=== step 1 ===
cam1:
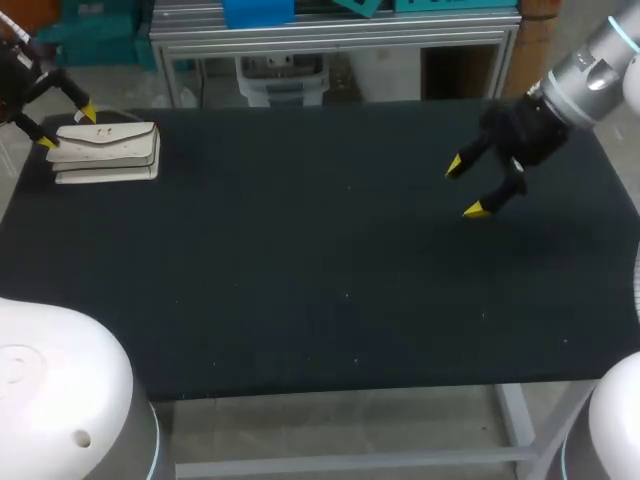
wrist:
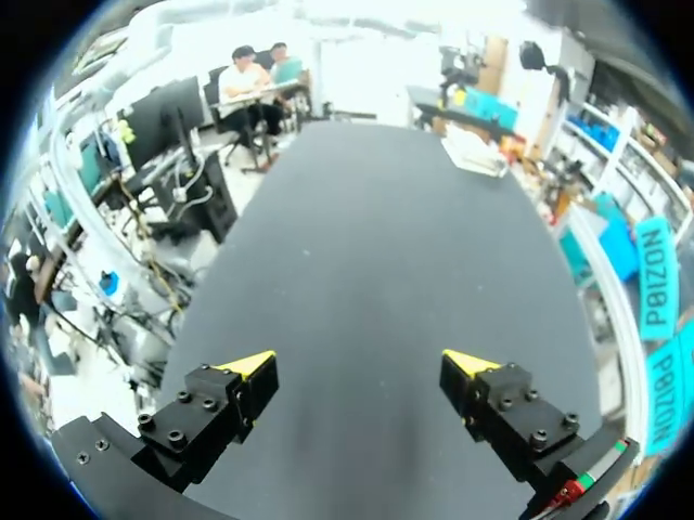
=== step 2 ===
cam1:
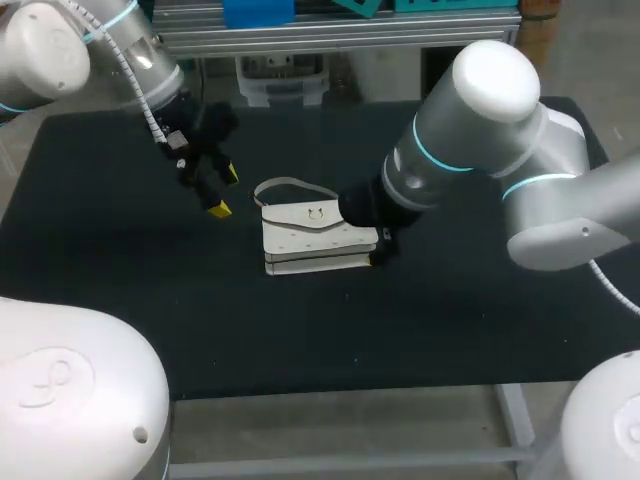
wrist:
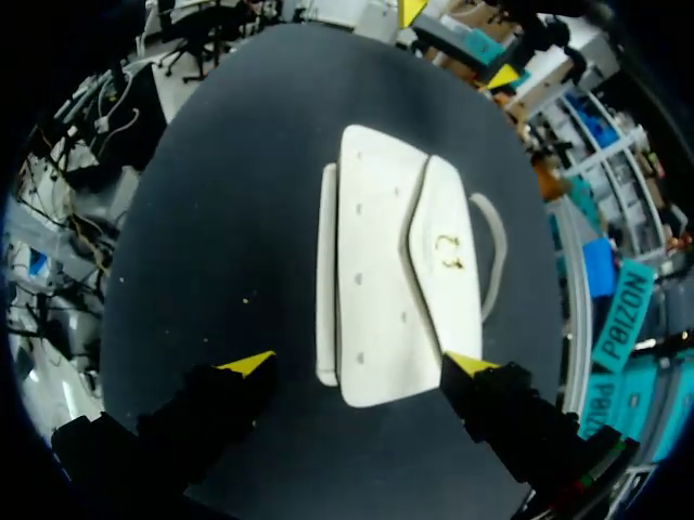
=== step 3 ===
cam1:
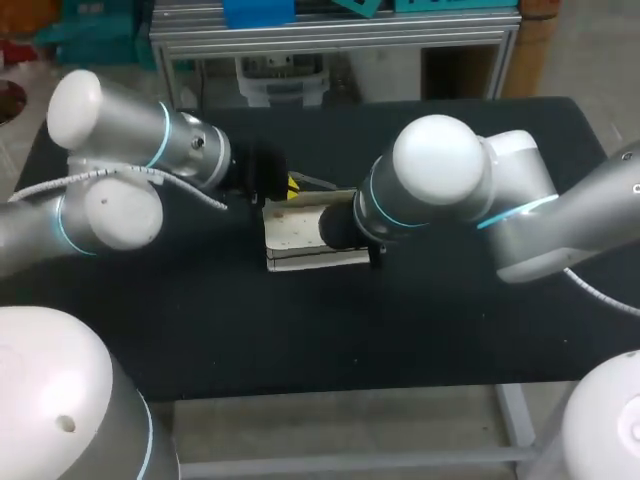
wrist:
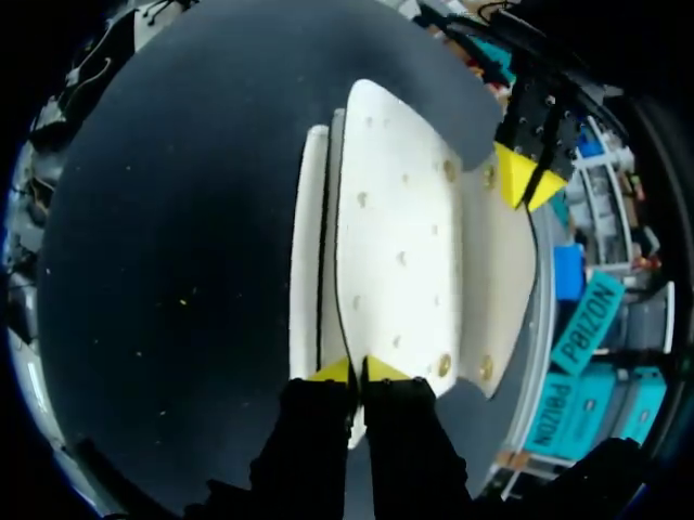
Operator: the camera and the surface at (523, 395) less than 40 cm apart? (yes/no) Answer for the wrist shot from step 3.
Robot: no
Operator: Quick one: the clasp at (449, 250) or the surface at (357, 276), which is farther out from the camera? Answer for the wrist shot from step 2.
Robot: the clasp at (449, 250)
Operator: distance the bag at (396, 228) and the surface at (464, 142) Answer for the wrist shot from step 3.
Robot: approx. 25.2 cm
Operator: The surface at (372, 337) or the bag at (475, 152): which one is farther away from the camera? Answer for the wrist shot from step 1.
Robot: the bag at (475, 152)
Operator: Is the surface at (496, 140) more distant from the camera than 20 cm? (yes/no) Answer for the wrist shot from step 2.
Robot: yes
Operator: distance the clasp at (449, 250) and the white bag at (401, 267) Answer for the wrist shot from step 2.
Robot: approx. 4.7 cm
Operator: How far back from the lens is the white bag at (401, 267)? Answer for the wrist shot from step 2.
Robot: approx. 14.9 cm
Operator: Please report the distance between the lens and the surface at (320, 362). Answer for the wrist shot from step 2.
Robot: approx. 17.0 cm
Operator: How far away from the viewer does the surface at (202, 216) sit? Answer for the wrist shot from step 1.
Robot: approx. 106.9 cm
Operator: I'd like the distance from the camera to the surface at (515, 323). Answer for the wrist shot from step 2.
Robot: approx. 26.1 cm
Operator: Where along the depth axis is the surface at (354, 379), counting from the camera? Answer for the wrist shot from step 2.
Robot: approx. 12.1 cm
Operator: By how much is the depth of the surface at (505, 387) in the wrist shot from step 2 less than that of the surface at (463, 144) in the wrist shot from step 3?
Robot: 20.6 cm
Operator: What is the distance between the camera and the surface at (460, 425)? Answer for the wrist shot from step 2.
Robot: approx. 19.9 cm
